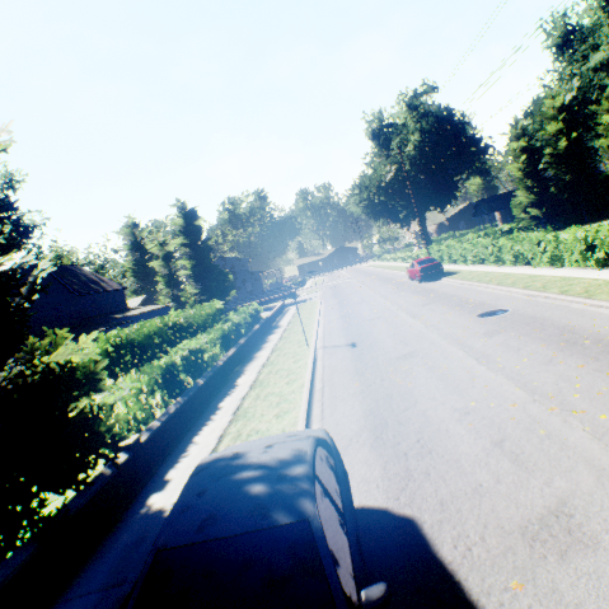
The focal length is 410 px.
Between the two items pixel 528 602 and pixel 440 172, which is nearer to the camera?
pixel 528 602

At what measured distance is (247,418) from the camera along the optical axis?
10.8 metres

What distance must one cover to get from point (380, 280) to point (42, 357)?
3567cm

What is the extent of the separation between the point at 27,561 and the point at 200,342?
36.3ft

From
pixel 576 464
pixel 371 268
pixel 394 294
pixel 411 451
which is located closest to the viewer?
pixel 576 464

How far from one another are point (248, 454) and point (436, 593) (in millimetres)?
2290

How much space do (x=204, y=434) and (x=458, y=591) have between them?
755 cm

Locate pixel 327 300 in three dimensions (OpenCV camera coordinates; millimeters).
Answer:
(2064, -479, 36307)

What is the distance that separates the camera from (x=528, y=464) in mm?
5791

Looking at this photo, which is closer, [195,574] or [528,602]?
[195,574]

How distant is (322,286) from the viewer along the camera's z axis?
5787cm

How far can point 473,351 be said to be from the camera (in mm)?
11110

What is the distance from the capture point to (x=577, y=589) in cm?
389

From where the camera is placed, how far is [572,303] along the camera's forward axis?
42.6 ft

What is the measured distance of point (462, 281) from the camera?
23726 millimetres

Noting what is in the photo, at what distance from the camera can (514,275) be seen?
67.8ft

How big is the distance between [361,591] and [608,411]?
5538 mm

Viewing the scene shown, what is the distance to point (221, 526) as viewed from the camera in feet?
11.5

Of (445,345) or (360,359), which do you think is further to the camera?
(360,359)

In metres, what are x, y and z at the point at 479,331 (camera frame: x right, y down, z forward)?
(5.53, 0.79, 12.85)

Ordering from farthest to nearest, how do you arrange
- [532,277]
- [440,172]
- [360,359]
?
[440,172], [532,277], [360,359]

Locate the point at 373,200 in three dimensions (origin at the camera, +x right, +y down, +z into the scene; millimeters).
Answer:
(10713, -16368, 61722)

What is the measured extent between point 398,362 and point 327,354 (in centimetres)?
426
